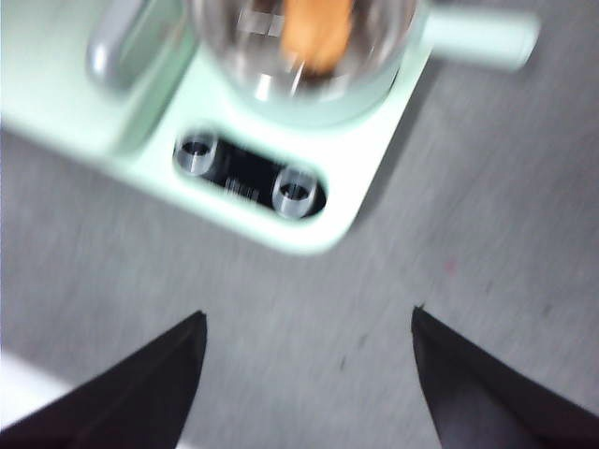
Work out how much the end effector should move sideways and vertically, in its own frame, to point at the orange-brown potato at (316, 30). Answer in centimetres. right: 0.6, up: 9.1
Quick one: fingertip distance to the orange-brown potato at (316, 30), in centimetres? 23.4
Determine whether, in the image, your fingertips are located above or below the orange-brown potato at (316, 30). below
